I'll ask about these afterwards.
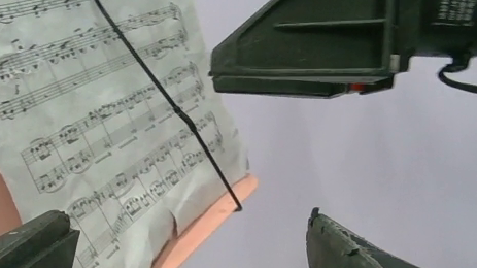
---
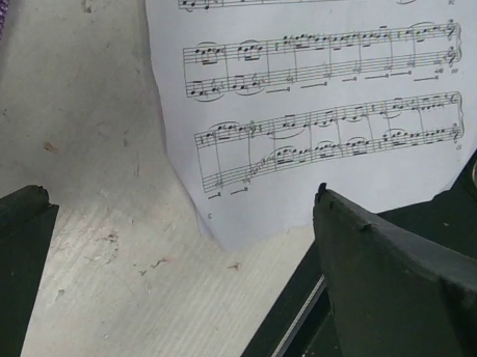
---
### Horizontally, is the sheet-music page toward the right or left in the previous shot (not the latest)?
Left

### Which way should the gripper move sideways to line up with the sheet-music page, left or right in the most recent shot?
Right

